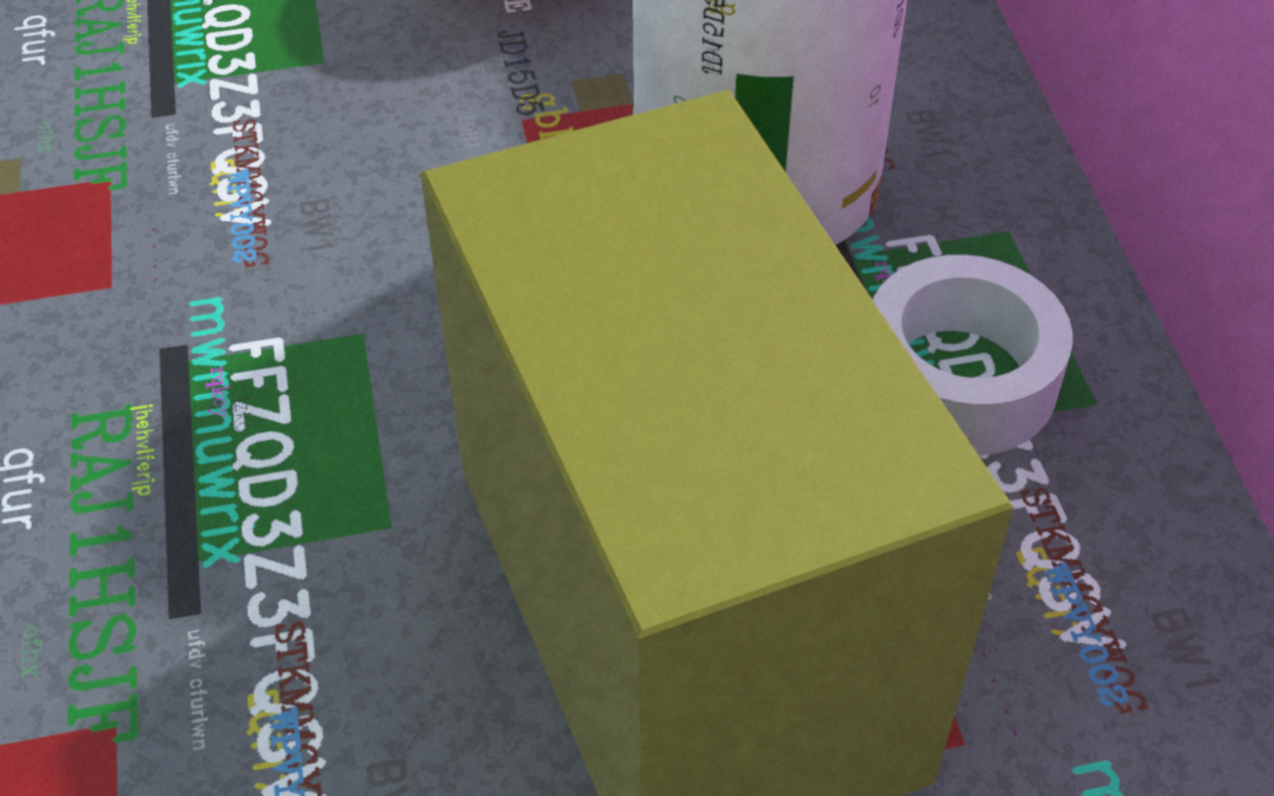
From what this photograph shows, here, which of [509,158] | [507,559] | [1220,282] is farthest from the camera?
[1220,282]

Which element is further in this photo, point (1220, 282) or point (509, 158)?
point (1220, 282)

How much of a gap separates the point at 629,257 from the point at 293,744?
0.13m

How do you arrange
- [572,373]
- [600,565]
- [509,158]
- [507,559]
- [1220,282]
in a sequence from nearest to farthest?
[600,565]
[572,373]
[509,158]
[507,559]
[1220,282]

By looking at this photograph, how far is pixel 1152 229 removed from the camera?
407mm

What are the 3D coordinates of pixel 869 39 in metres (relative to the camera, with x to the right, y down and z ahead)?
(0.053, -0.081, 0.371)

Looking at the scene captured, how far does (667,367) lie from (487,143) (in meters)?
0.20

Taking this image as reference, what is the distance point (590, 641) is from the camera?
28.2 cm

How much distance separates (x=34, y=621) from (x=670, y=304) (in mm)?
166

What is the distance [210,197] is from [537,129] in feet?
0.30

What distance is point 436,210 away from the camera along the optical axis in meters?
0.30

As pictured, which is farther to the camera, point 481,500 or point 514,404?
point 481,500

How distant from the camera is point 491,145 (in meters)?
0.45

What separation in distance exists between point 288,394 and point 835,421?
0.570ft

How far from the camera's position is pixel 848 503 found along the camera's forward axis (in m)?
0.26

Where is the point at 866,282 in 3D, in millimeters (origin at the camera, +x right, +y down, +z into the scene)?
(59, -30, 419)

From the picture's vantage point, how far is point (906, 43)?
481 mm

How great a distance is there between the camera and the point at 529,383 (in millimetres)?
272

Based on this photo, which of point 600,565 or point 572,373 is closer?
point 600,565

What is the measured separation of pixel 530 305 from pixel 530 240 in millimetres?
16

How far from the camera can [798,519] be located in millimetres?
254

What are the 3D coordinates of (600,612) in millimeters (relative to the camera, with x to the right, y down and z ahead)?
(-6, 35, 265)

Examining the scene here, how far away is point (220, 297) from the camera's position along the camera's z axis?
0.42m
